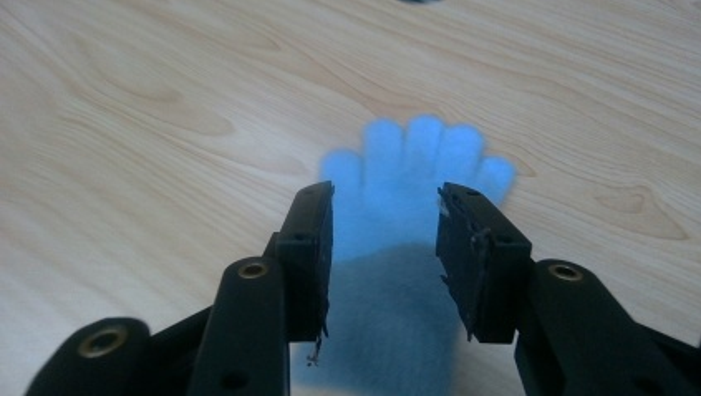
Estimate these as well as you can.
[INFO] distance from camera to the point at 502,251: 72 millimeters.
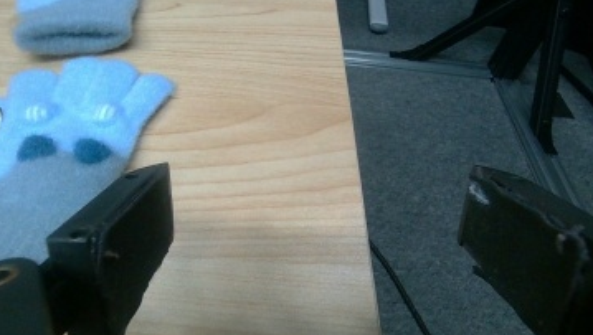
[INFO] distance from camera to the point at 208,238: 133 millimeters.
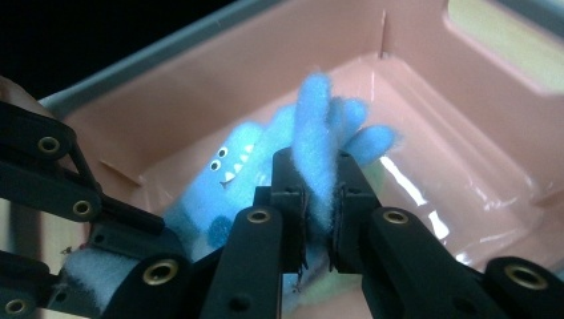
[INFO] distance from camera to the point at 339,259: 79 millimeters.
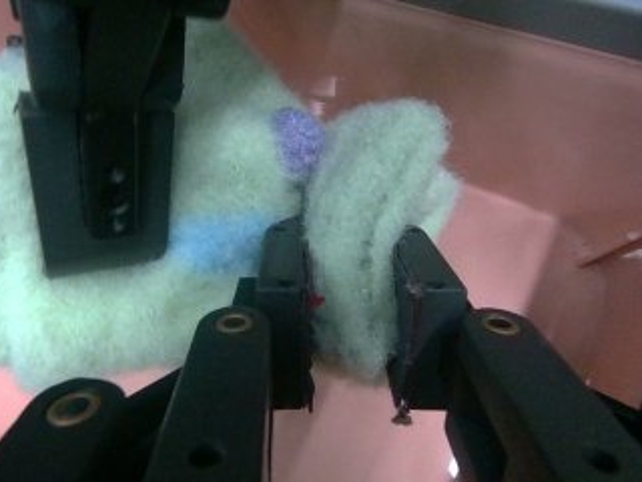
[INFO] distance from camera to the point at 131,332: 84 millimeters.
